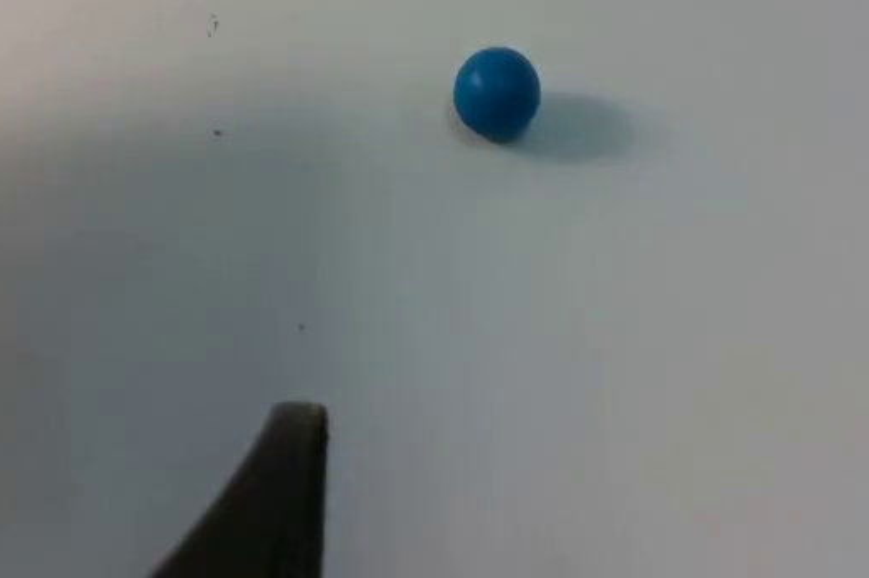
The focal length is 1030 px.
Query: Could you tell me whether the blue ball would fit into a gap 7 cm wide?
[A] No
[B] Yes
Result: B
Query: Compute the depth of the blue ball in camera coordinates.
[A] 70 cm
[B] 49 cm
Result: B
